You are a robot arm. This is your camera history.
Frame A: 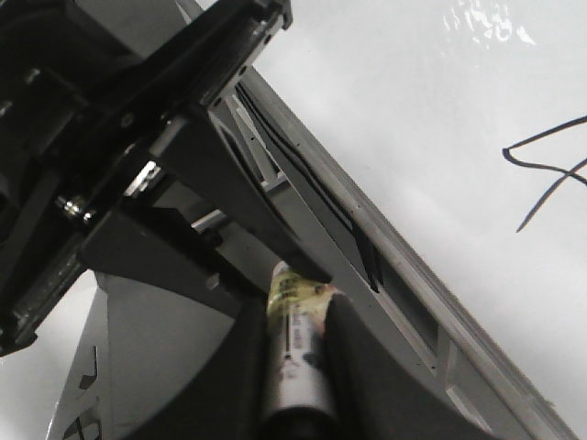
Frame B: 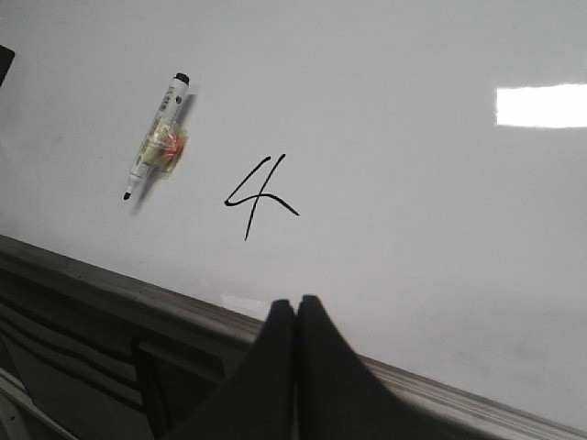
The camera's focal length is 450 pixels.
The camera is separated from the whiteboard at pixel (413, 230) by 0.300 meters.
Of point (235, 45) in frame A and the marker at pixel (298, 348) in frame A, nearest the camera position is the marker at pixel (298, 348) in frame A.
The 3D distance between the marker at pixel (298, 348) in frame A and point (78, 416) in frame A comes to 0.533 meters.
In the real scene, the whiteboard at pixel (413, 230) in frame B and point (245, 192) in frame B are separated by 0.149 meters, point to point.
